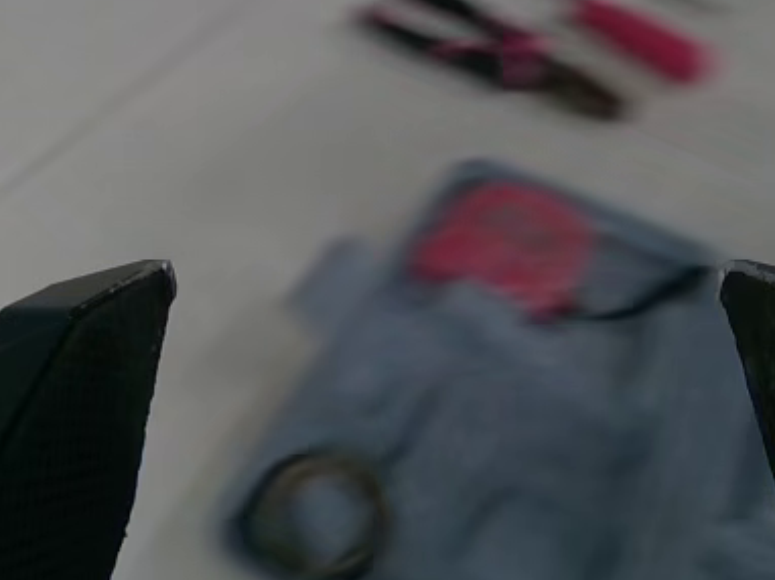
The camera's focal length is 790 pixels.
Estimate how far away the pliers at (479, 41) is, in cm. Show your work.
Actual size: about 15.3 cm
Opposite edges: (385, 0), (623, 105)
Size in the image = sqrt((623 - 385)^2 + (105 - 0)^2) = 260 px
Distance = focal length * actual size / size in the image = 790 * 15.3 / 260 = 46.5 cm
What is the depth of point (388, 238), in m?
0.331
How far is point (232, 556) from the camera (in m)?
0.243
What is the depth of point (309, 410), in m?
0.275
